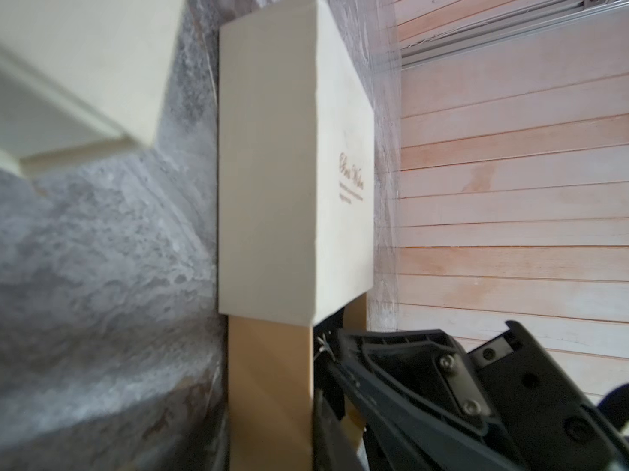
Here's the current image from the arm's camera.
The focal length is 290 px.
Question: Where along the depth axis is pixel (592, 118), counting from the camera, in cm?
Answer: 67.3 cm

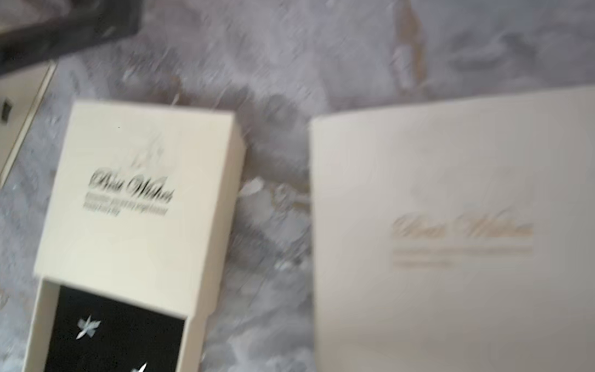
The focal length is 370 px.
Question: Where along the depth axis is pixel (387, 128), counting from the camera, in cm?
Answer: 15.0 cm

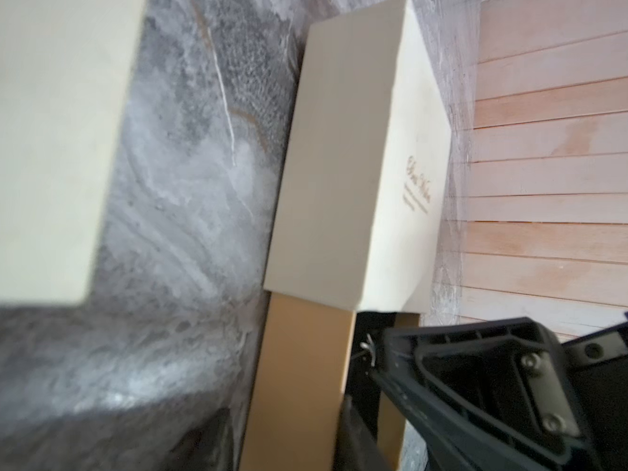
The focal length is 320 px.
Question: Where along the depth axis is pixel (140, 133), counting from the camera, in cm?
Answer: 6.7 cm

